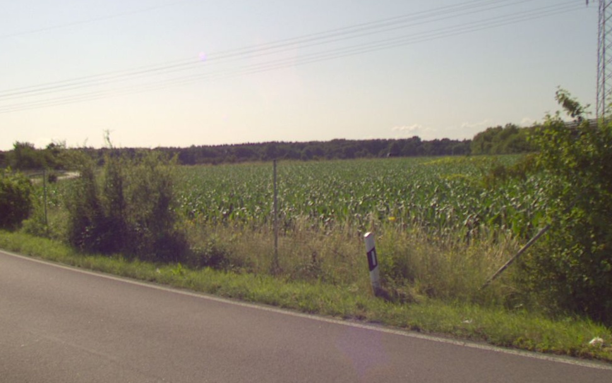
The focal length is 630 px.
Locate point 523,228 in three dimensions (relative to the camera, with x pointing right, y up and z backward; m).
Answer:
(4.21, -0.69, -12.85)

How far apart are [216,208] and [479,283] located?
932 cm

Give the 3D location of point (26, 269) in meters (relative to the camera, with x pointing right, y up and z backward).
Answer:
(-5.39, -1.46, -11.65)

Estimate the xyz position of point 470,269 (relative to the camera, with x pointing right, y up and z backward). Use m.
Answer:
(2.15, -1.00, -8.66)

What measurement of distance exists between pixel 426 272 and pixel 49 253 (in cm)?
844

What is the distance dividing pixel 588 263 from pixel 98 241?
9942mm

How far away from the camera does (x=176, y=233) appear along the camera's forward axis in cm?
1231

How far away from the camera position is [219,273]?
10950 millimetres

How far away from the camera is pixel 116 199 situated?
45.2 ft

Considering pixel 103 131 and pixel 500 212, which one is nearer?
pixel 500 212

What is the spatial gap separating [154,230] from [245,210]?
4495mm

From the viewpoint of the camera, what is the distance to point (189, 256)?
12.1 m

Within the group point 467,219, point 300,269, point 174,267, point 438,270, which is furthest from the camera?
point 467,219

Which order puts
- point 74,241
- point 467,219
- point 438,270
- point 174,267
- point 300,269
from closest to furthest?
point 438,270 → point 300,269 → point 174,267 → point 467,219 → point 74,241

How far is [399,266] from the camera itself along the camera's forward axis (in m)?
8.93

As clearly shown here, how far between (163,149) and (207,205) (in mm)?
5083

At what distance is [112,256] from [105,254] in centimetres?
19

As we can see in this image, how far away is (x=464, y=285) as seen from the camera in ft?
28.2

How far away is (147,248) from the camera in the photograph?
12.8 m

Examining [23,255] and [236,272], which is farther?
[23,255]

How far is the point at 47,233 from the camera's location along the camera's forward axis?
1712 centimetres

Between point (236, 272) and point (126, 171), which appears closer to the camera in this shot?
point (236, 272)

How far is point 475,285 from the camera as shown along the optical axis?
27.6 feet
